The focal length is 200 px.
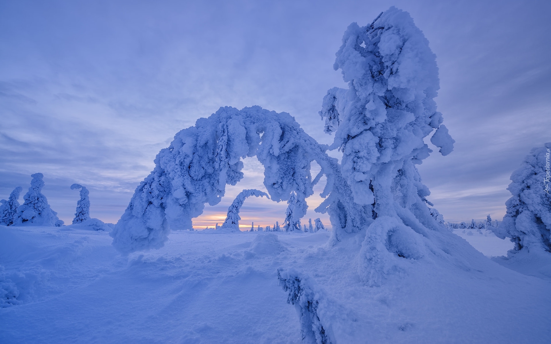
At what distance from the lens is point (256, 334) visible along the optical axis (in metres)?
3.57

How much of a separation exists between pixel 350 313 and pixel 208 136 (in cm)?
557

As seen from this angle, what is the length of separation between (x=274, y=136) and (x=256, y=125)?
768mm

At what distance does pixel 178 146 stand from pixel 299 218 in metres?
4.45

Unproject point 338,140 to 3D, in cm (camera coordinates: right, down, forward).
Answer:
(205, -102, 654)

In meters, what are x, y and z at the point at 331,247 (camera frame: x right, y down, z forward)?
(2.05, 2.79, 7.39)

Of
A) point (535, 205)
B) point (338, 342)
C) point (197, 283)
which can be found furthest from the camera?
point (535, 205)

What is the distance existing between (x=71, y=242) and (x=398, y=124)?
12300 millimetres

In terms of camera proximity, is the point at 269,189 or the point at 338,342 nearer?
the point at 338,342

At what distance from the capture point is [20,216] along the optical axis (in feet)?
63.7

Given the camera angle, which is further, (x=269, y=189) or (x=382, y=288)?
(x=269, y=189)

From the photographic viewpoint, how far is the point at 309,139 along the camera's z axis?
6.96 meters

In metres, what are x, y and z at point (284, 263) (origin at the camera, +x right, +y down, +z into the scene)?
(0.31, 3.04, 6.66)

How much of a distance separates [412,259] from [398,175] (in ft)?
15.3

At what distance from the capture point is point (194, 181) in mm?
6125

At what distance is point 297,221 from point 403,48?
961 inches

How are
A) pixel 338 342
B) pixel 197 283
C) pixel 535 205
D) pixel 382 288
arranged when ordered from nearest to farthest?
pixel 338 342
pixel 382 288
pixel 197 283
pixel 535 205

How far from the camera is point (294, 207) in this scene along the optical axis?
6.72 meters

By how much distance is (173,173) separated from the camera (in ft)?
19.3

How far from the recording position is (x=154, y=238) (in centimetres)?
614

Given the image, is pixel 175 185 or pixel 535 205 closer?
pixel 175 185

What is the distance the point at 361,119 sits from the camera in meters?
6.40

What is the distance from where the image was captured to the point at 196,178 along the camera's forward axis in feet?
20.0
